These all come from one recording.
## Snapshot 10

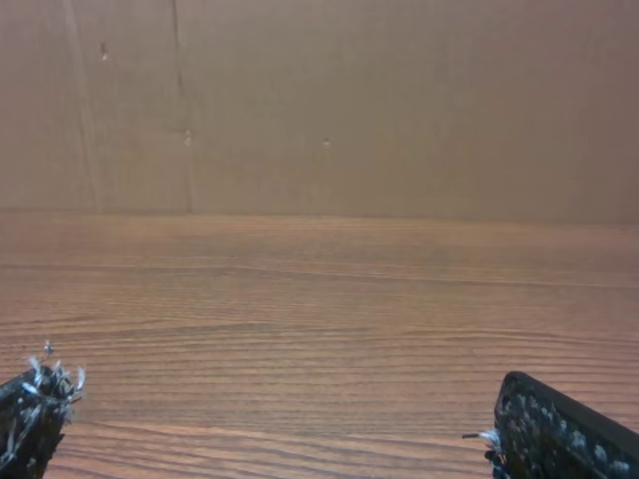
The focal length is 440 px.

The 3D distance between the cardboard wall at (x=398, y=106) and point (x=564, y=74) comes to 8 inches.
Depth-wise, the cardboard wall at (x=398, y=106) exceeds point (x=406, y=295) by 5 inches.
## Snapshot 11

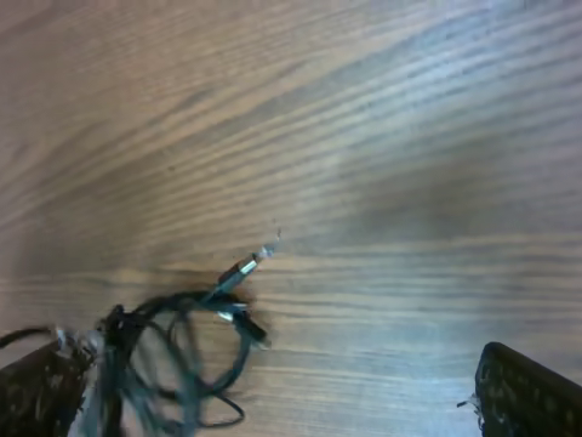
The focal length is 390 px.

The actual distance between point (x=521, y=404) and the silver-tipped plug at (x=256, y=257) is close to 8 inches.
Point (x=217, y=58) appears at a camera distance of 10 inches.
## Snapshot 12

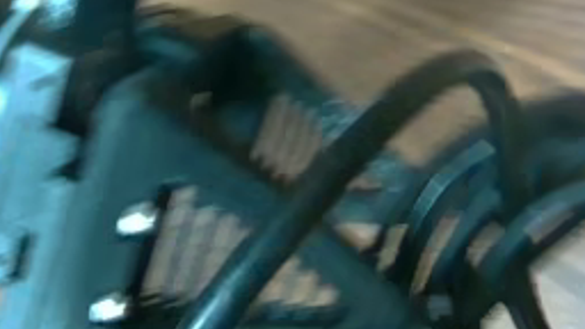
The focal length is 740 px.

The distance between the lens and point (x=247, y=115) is 9 inches.
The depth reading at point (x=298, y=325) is 6 inches.
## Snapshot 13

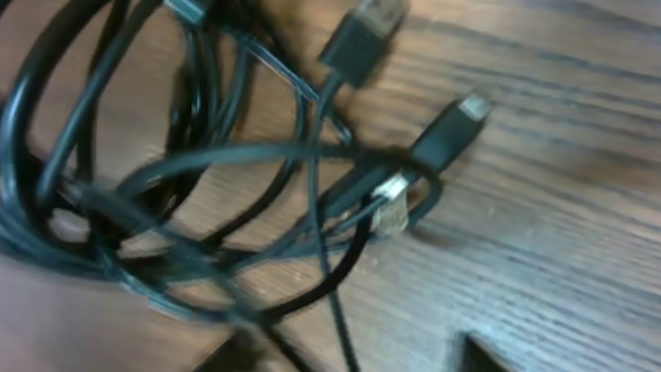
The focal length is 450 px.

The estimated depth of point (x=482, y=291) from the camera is 6 inches.
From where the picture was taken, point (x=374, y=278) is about 7 inches away.
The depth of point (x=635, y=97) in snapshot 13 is 4 inches.
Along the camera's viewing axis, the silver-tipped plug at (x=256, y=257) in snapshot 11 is 11 inches out.
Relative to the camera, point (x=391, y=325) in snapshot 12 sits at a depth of 6 inches.
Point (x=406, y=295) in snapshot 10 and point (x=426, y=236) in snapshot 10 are 6 inches apart.
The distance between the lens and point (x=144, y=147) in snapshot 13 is 9 inches.
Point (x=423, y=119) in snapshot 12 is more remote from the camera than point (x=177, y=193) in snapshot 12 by 8 inches.
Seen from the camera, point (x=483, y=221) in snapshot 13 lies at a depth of 5 inches.
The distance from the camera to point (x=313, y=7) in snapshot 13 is 6 inches.
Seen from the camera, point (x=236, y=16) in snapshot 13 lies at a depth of 6 inches.
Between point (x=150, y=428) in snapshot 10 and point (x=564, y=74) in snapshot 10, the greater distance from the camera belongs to point (x=564, y=74) in snapshot 10.
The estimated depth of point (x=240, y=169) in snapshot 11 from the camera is 11 inches.
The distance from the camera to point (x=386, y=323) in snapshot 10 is 17 inches.
